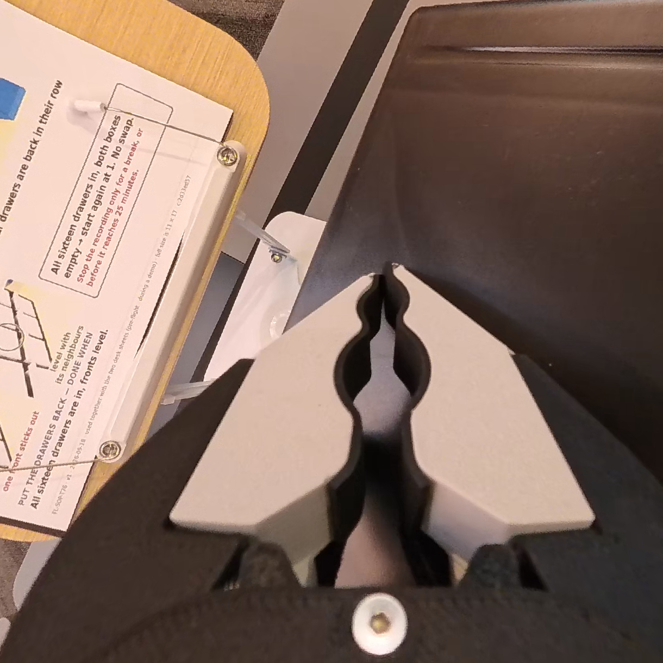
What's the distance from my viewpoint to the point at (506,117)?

Estimated at 13.6 cm.

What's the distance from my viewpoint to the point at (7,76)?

Estimated at 26.8 cm.

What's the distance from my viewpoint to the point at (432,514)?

Estimated at 6.9 cm.

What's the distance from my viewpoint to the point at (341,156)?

Estimated at 45.4 cm.

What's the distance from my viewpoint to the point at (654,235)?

Estimated at 10.6 cm.

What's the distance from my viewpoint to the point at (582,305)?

Estimated at 11.4 cm.

